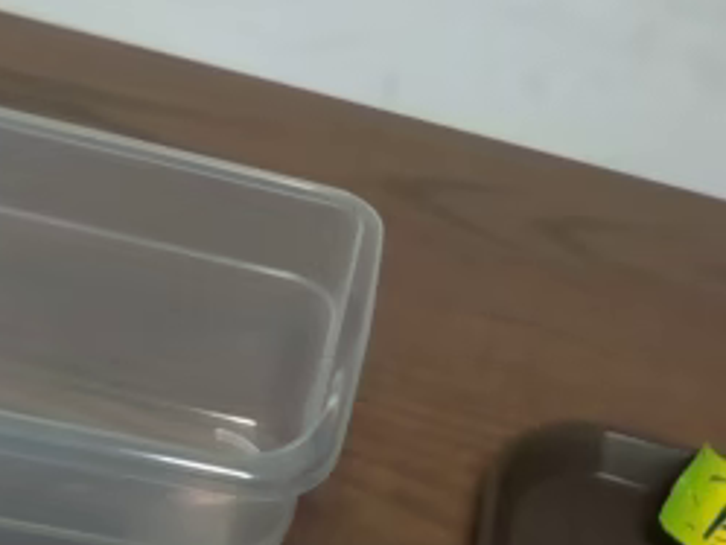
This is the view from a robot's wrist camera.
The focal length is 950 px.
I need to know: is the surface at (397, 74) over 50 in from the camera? no
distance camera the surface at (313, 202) 11.8 in
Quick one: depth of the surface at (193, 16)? 23.8 in
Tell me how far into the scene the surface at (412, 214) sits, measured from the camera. 20.0 in
